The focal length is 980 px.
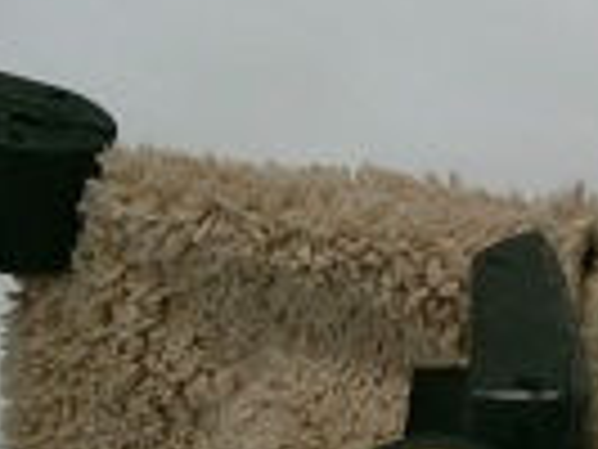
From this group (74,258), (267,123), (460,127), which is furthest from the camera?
(267,123)

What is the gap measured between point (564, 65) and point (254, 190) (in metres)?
0.228

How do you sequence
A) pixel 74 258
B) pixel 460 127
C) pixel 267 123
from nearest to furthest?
1. pixel 74 258
2. pixel 460 127
3. pixel 267 123

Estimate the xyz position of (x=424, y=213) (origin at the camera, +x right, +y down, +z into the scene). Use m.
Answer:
(0.016, -0.001, 0.126)

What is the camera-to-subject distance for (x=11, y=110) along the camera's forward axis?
0.166 metres

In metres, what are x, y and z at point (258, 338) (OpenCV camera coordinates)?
(-0.005, 0.016, 0.144)

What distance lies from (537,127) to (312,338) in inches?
8.17

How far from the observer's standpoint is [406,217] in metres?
0.127

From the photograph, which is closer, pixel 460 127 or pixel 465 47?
pixel 460 127

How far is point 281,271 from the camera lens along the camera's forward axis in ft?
0.452

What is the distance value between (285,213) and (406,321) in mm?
26

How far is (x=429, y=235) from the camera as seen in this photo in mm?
122

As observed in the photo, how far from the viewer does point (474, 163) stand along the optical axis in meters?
0.319

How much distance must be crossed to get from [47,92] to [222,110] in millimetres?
211

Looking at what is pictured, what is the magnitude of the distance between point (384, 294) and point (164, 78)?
0.300 metres

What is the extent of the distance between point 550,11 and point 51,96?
25.1 cm

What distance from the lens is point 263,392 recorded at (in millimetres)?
142

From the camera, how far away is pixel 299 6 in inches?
16.84

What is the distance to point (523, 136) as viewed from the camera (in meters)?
0.322

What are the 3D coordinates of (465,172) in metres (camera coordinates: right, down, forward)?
(0.055, -0.017, 0.316)

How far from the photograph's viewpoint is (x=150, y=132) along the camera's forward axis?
38.5 centimetres
